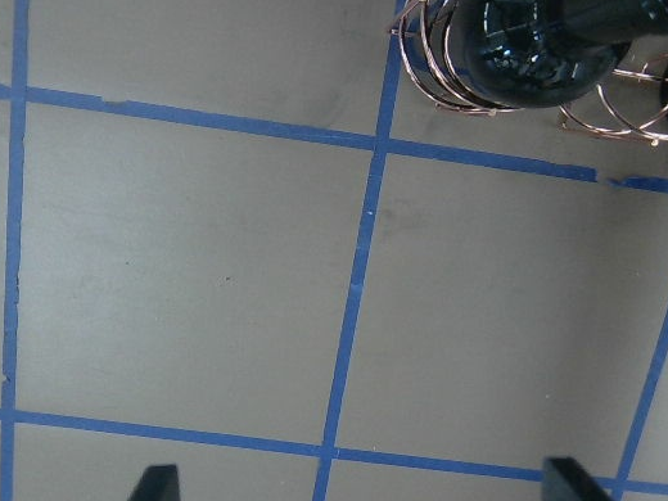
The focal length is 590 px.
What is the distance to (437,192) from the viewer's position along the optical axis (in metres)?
0.420

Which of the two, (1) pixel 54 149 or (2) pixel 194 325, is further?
(2) pixel 194 325

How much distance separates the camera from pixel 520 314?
444mm

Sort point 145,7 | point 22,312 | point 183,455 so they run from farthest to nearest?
point 183,455
point 22,312
point 145,7

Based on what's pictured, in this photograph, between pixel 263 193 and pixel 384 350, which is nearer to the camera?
pixel 263 193

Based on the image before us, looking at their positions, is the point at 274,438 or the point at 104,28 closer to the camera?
the point at 104,28

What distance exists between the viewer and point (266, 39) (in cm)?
38.9

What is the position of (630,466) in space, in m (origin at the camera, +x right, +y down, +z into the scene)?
(0.237, 0.174, 0.480)

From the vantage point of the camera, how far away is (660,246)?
1.434 feet

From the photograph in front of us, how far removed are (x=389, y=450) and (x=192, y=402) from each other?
0.158 metres

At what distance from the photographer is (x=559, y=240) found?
43.2 centimetres

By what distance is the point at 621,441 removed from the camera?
47.4cm

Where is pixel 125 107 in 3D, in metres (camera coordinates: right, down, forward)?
(-0.140, -0.096, 0.395)

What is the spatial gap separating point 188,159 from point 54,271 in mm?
127

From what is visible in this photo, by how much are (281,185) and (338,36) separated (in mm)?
106

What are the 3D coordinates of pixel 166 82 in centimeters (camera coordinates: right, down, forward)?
(-11.2, -11.2, 39.3)

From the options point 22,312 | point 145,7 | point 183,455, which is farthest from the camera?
point 183,455

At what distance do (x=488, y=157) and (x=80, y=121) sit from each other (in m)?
0.280

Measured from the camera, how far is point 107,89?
39.2 centimetres

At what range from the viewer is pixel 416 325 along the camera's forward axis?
0.443 meters

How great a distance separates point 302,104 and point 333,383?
0.678ft

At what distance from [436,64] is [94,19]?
0.761 feet

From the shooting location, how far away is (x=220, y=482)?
0.466 m
